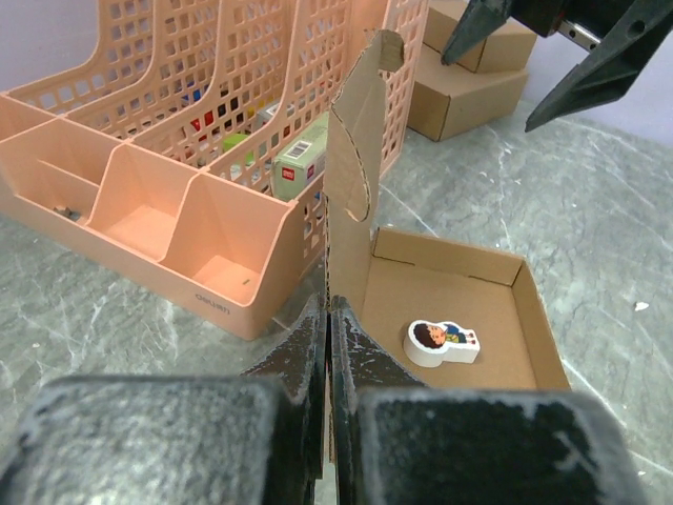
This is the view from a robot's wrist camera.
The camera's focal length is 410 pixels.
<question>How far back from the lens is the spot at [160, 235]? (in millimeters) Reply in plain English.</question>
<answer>Relative to the camera, the spot at [160, 235] sits at a depth of 353mm.</answer>
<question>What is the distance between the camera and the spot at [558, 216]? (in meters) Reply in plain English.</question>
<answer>The distance from the camera to the spot at [558, 216] is 0.451m.</answer>
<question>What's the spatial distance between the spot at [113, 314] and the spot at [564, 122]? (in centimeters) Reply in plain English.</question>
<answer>The real-world distance between the spot at [113, 314] and the spot at [564, 122] is approximately 65.5cm.</answer>
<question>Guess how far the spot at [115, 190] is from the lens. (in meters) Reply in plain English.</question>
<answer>The spot at [115, 190] is at a depth of 0.343m.</answer>
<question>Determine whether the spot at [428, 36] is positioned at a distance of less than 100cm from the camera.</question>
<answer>Yes</answer>
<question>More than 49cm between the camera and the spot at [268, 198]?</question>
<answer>No</answer>
